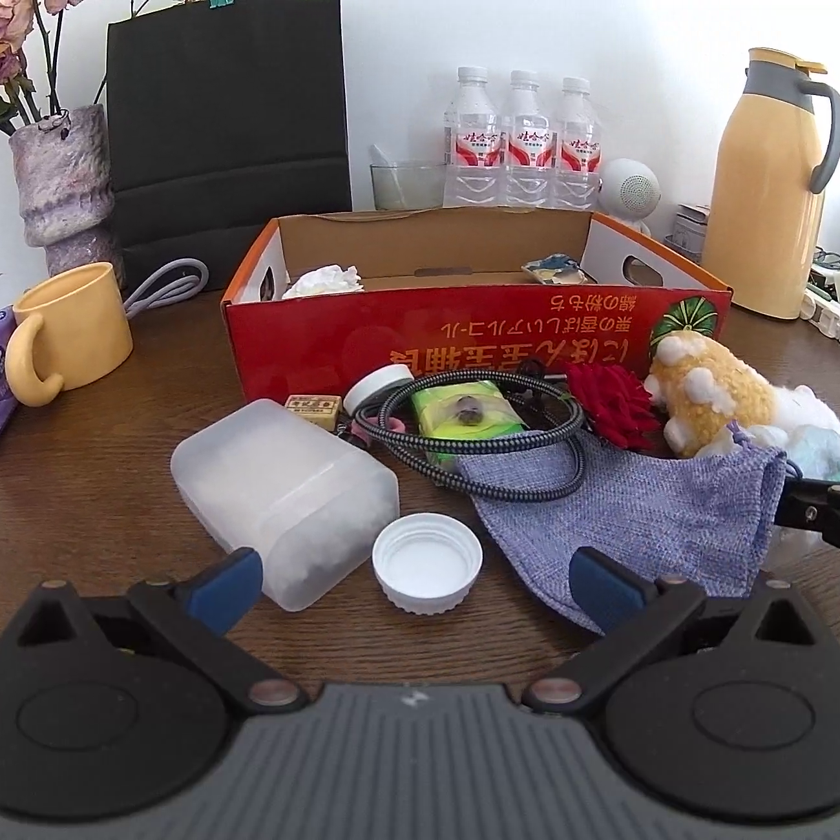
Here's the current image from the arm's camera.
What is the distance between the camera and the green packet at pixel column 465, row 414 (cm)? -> 24.2cm.
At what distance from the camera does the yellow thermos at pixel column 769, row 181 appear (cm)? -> 35.6cm.
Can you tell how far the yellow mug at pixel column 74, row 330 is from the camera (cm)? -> 29.6cm.
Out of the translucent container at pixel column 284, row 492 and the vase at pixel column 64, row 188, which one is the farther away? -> The vase.
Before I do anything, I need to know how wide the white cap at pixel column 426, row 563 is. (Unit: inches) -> 1.7in.
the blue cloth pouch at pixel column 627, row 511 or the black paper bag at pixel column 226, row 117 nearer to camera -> The blue cloth pouch.
